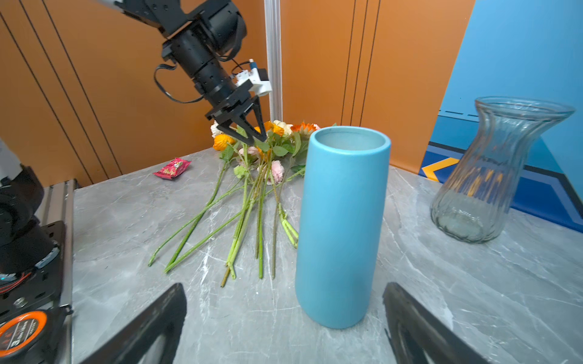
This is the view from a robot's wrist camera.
Which is the more faraway one, the tall blue vase or the candy wrapper?
the candy wrapper
How wide should I open the fingers to get around the tall blue vase?
about 7.7 centimetres
how long is the thing, the tall blue vase
about 22.0 centimetres
What's the spatial distance between the candy wrapper at [177, 166] and the tall blue vase at [349, 152]?
about 54.3 centimetres
